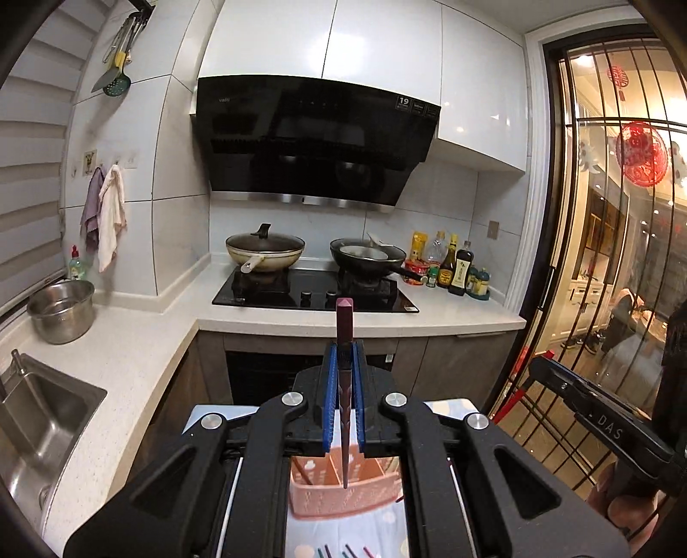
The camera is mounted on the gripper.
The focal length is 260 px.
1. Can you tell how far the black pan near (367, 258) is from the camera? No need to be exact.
106 cm
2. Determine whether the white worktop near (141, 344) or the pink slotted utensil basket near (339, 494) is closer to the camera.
The pink slotted utensil basket
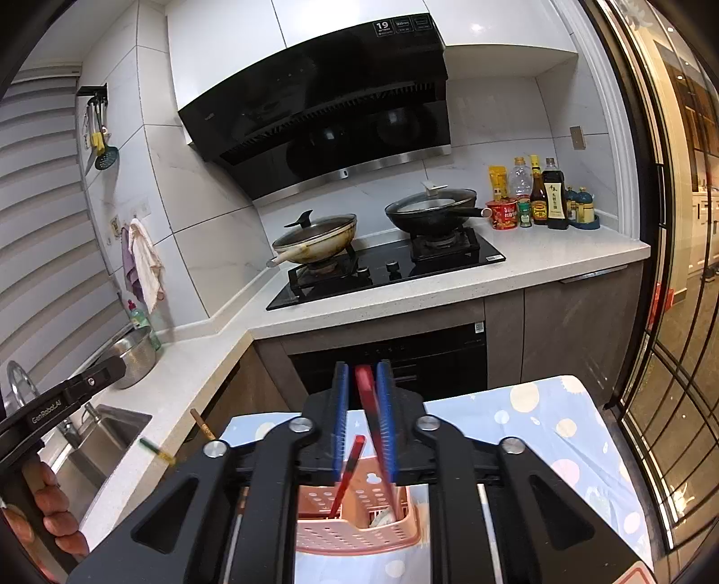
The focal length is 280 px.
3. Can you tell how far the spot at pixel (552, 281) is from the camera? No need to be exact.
61 cm
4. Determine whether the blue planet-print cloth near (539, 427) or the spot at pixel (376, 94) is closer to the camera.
The blue planet-print cloth near (539, 427)
